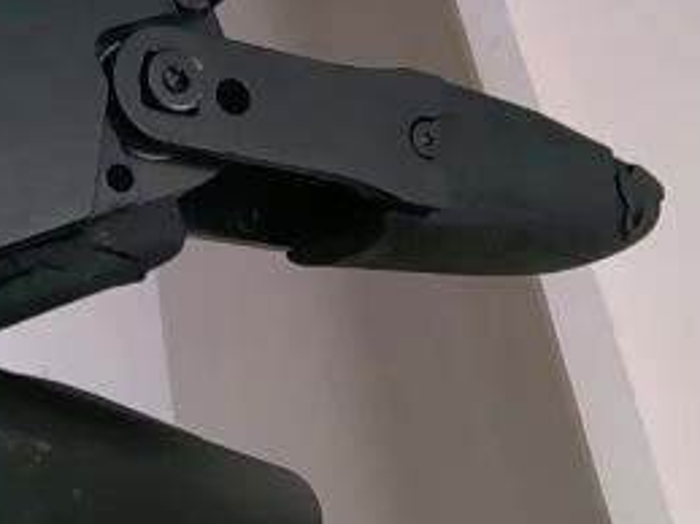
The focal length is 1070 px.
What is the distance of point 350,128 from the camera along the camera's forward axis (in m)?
0.095

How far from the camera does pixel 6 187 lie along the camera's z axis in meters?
0.076

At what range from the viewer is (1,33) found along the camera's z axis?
3.04 inches

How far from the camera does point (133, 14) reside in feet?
0.278

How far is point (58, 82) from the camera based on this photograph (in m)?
0.080

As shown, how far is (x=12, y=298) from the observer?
0.079 metres

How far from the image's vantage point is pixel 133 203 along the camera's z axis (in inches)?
3.28

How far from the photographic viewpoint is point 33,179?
3.04 inches

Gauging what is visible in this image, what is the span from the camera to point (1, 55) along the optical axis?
0.077 m
